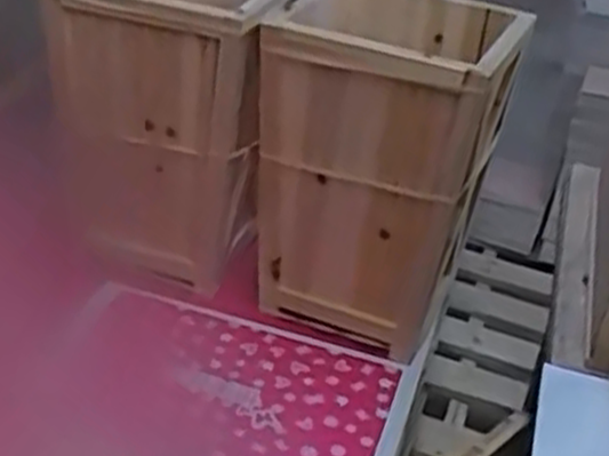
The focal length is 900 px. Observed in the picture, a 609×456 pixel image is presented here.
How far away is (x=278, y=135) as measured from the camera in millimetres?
1010

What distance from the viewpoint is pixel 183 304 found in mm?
1157

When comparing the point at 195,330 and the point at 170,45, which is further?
the point at 195,330

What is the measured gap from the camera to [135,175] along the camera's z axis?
3.701 feet

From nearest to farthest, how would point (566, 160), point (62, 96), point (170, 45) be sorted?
point (170, 45) → point (62, 96) → point (566, 160)

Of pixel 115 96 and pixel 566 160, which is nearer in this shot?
pixel 115 96

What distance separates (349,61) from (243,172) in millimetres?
215

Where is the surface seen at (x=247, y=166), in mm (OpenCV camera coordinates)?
(-67, -73, 1057)

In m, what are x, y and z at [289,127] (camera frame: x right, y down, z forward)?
(-0.017, -0.111, 0.996)

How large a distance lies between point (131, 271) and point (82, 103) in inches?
9.62

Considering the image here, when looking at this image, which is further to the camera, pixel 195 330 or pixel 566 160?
pixel 566 160

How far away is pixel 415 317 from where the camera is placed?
1.078m

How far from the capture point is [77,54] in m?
1.052

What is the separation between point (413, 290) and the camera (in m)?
1.059

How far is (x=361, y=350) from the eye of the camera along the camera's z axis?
1104mm

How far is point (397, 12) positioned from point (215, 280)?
405mm

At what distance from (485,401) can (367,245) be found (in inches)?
25.30

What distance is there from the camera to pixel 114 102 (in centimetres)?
107.9

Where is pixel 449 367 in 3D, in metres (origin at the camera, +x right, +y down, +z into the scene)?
(0.261, 0.251, 1.633)

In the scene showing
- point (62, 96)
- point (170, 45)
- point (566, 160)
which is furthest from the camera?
point (566, 160)

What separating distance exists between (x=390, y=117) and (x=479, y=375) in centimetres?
82.8

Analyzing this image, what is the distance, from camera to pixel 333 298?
108.6cm

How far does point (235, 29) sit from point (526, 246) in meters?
1.160
